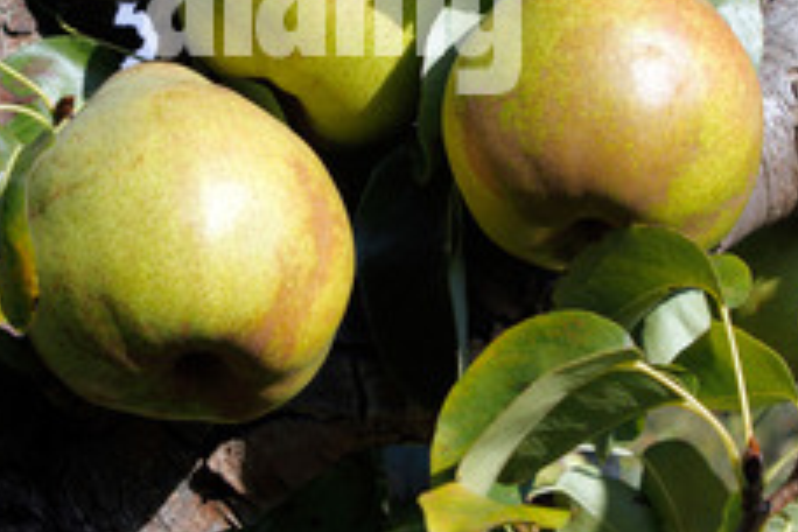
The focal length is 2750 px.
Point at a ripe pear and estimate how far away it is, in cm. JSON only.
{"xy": [183, 250], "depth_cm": 57.6}
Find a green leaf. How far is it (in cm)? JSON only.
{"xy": [407, 274], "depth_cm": 62.2}
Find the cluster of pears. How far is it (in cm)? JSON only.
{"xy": [253, 183], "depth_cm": 58.8}
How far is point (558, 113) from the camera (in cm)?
58.8
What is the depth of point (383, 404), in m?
0.633
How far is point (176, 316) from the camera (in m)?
0.576
